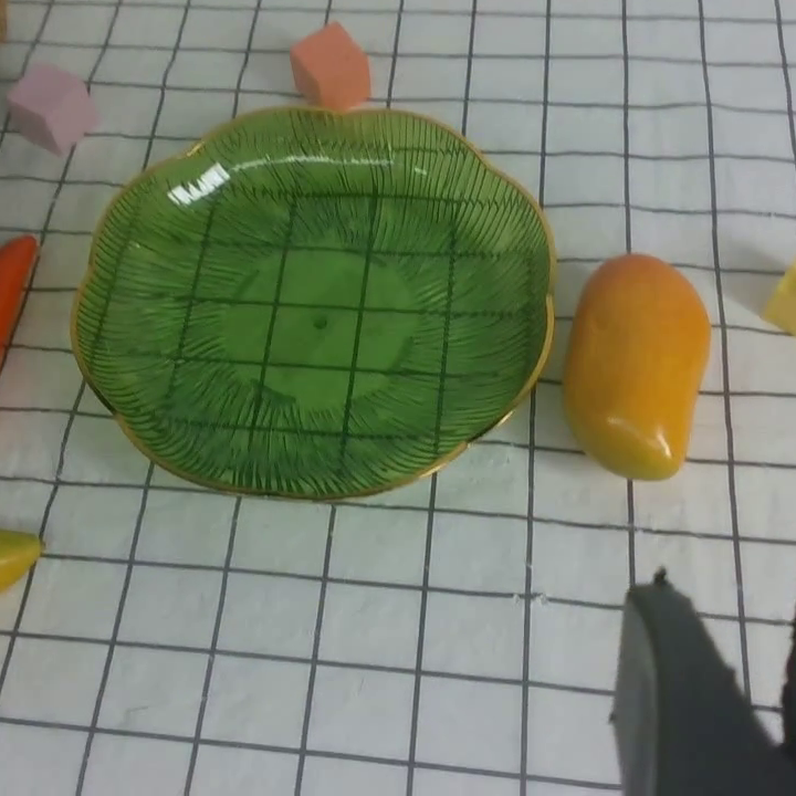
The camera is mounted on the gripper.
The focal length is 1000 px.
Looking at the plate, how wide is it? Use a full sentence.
The breadth of the plate is about 0.246 meters.
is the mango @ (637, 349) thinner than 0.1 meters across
yep
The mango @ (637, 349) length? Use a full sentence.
At its longest, the mango @ (637, 349) measures roughly 0.108 meters.
